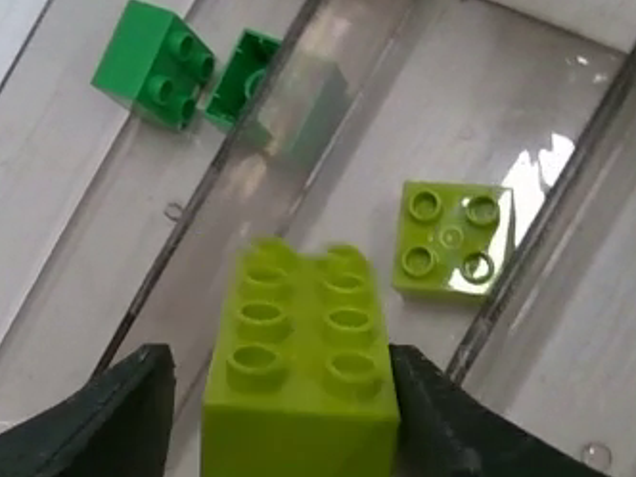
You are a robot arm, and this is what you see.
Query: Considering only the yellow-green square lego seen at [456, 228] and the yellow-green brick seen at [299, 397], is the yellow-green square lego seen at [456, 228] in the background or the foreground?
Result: the background
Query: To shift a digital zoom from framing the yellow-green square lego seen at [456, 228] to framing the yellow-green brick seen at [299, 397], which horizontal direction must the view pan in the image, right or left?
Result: left
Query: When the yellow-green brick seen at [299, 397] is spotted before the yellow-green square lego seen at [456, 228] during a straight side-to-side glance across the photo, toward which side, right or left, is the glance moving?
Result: right
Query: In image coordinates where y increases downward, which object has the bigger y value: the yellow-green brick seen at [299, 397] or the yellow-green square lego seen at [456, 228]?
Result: the yellow-green brick
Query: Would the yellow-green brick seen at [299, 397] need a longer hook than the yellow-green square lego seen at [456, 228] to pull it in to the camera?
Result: no
